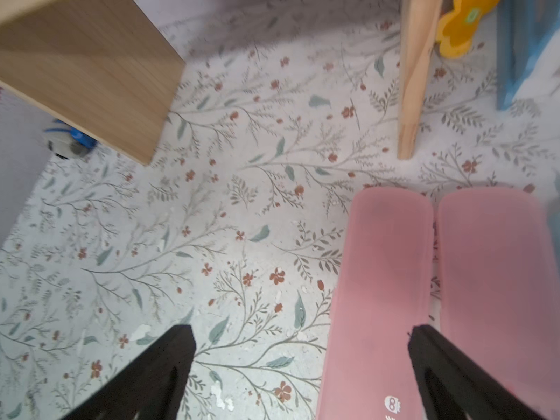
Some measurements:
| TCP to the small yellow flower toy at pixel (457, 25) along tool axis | 23.7 centimetres |
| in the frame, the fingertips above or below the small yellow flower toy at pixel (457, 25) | Below |
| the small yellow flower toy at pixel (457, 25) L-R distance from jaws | Right 16.0 centimetres |
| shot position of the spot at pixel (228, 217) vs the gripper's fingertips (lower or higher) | Higher |
